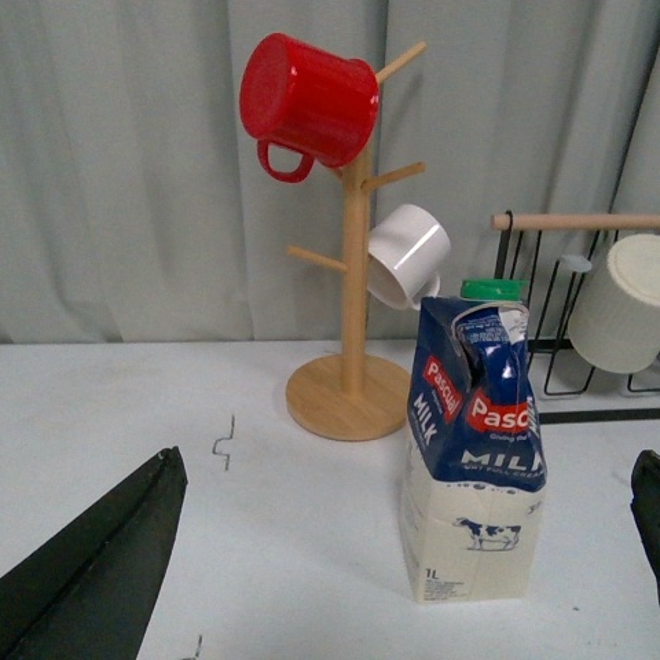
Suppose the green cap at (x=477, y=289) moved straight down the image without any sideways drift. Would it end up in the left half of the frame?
no
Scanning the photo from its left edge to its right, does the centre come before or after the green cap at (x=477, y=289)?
before
